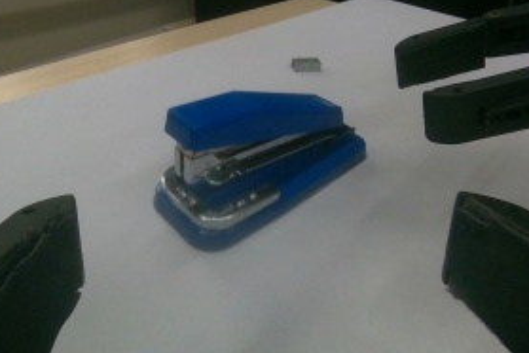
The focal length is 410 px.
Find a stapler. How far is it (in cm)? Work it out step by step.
Location: (268, 143)
Opposite edges: (156, 208), (320, 99)
Size in pixels = √((320 - 156)² + (208 - 99)²) = 197 px
Real size ≈ 11.1 cm
Depth = focal length × real size / size in pixels = 410 × 11.1 / 197 = 23.1 cm
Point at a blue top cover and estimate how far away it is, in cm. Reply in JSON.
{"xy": [239, 116], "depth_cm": 19.2}
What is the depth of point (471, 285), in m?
0.085
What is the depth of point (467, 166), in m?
0.260
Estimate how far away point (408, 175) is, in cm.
25.1
